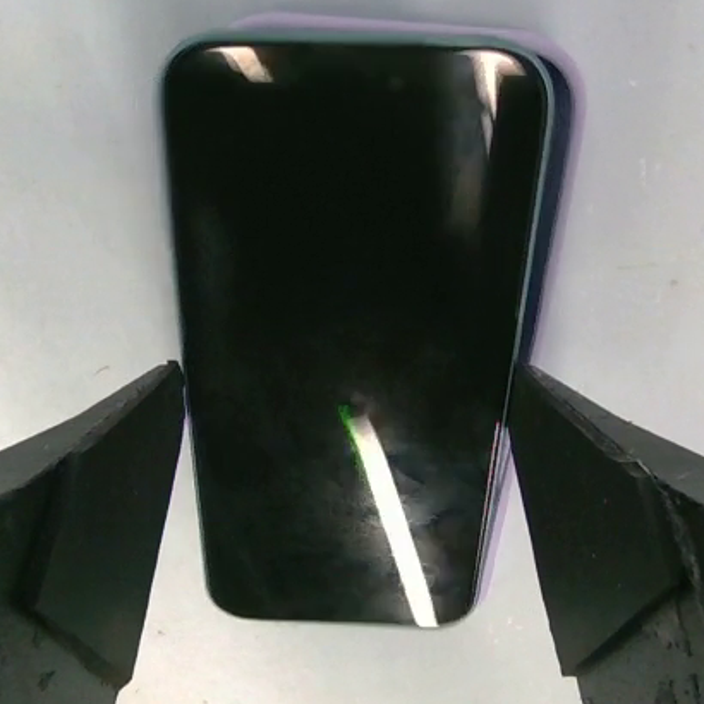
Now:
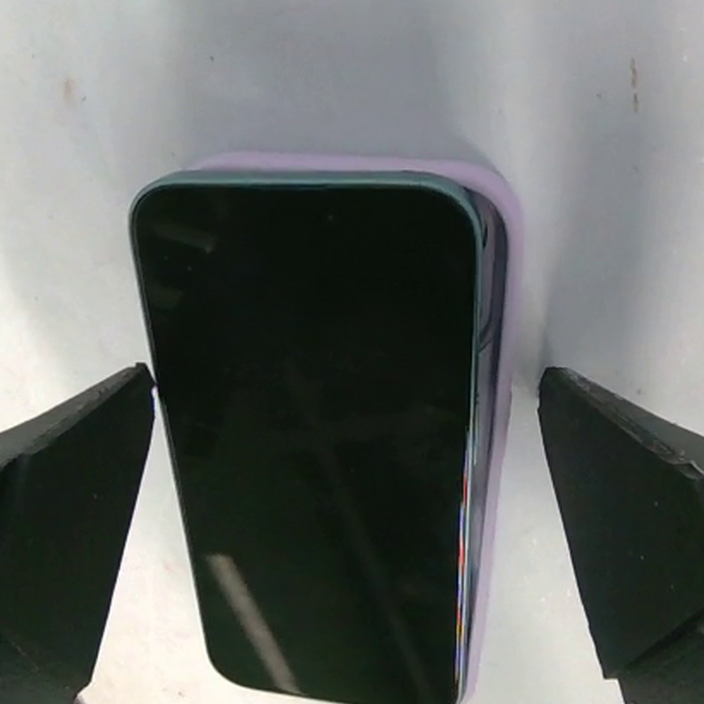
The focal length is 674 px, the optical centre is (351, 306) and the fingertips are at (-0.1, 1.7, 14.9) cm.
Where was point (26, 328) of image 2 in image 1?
[19, 218]
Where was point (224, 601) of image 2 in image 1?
[227, 523]
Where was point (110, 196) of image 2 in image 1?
[134, 63]
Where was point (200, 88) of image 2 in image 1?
out of view
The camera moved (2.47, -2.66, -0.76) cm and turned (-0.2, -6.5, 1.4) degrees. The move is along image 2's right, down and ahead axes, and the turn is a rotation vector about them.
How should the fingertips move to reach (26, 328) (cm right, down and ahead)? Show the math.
In image 1: (19, 218)
Lens distortion: small
Without the rotation = (19, 218) rotated by (0.2, 6.5, -1.4) degrees = (107, 227)
Disparity in y = 227 - 328 = -101 px
Pixels from centre = 227 - 306 = -79 px
Depth = (focal length · move down - pixels from centre · move ahead) / disparity = (674 · (-2.66) - (-79) · (-0.76)) / (-101) = (-1792.84 - 60.04) / (-101) = -1852.88 / (-101) = 18.3 cm
Right of the camera = (x - centre x) · depth / focal length = (26 - 351) · 18.3 / 674 = -8.8 cm
Down from the camera = (y - centre y) · depth / focal length = (328 - 306) · 18.3 / 674 = 0.6 cm
Offset = (right, down, depth) - fingertips = (-8.8, 0.6, 18.3) - (-0.1, 1.7, 14.9) = (-8.7, -1.1, 3.4) cm
Would the fingertips close on that exact spot? no
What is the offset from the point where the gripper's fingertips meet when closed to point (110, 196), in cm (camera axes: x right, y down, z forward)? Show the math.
In image 1: (134, 63)
Lens distortion: small
Without the rotation = (134, 63) rotated by (0.2, 6.5, -1.4) degrees = (210, 72)
Disparity in y = 72 - 196 = -124 px
Pixels from centre = 72 - 306 = -234 px
Depth = (focal length · move down - pixels from centre · move ahead) / disparity = (674 · (-2.66) - (-234) · (-0.76)) / (-124) = (-1792.84 - 177.84) / (-124) = -1970.68 / (-124) = 15.9 cm
Right of the camera = (x - centre x) · depth / focal length = (110 - 351) · 15.9 / 674 = -5.7 cm
Down from the camera = (y - centre y) · depth / focal length = (196 - 306) · 15.9 / 674 = -2.6 cm
Offset = (right, down, depth) - fingertips = (-5.7, -2.6, 15.9) - (-0.1, 1.7, 14.9) = (-5.6, -4.3, 1.0) cm
Would the fingertips close on that exact spot? no
